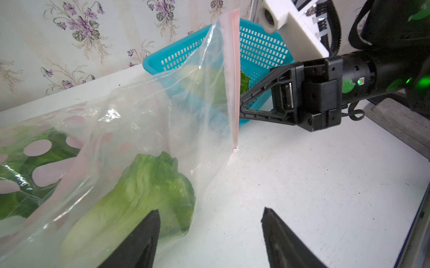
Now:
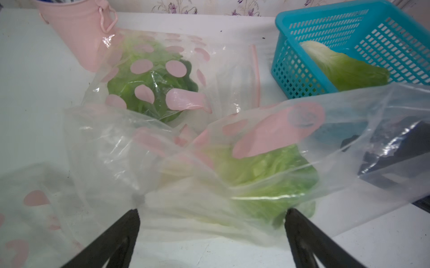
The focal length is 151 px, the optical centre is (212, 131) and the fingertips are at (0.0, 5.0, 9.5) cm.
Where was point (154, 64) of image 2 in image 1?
[9, 155]
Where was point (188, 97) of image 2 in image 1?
[57, 168]
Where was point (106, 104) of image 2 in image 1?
out of view
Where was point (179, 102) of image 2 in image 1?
[49, 177]
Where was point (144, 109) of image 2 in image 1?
[20, 198]
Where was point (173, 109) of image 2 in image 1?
[46, 186]
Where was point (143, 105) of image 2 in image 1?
[17, 195]
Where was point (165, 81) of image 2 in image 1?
[25, 165]
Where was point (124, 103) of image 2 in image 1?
out of view
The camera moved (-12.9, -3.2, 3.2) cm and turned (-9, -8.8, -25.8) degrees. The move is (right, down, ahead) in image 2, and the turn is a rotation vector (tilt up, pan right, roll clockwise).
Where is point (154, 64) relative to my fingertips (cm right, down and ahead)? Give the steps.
In image 1: (9, 155)
Lens distortion: small
Corrected for the turn = (9, 155) rotated by (9, 8.8, 25.8) degrees = (71, 56)
Shift in x = 71 - 154 = -83 px
Pixels from centre = 71 - 212 = -141 px
Depth = (focal length * move right - pixels from centre * move ahead) / shift = (151 * (-12.9) - (-141) * 3.2) / (-83) = (-1947.9 - (-451.2)) / (-83) = -1496.7 / (-83) = 18.0 cm
Right of the camera ≈ -7.0 cm
Down from the camera ≈ -7.6 cm
Offset = (right, down, depth) - fingertips = (-7.0, -7.6, 18.0) - (0.0, 5.0, 9.5) = (-7.0, -12.6, 8.5) cm
Between the fingers? no
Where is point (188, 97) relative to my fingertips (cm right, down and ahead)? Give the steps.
In image 1: (57, 168)
Lens distortion: small
Corrected for the turn = (57, 168) rotated by (9, 8.8, 25.8) degrees = (101, 84)
Shift in x = 101 - 188 = -87 px
Pixels from centre = 101 - 212 = -111 px
Depth = (focal length * move right - pixels from centre * move ahead) / shift = (151 * (-12.9) - (-111) * 3.2) / (-87) = (-1947.9 - (-355.2)) / (-87) = -1592.7 / (-87) = 18.3 cm
Right of the camera ≈ -3.0 cm
Down from the camera ≈ -3.9 cm
Offset = (right, down, depth) - fingertips = (-3.0, -3.9, 18.3) - (0.0, 5.0, 9.5) = (-3.0, -8.9, 8.8) cm
Between the fingers? no
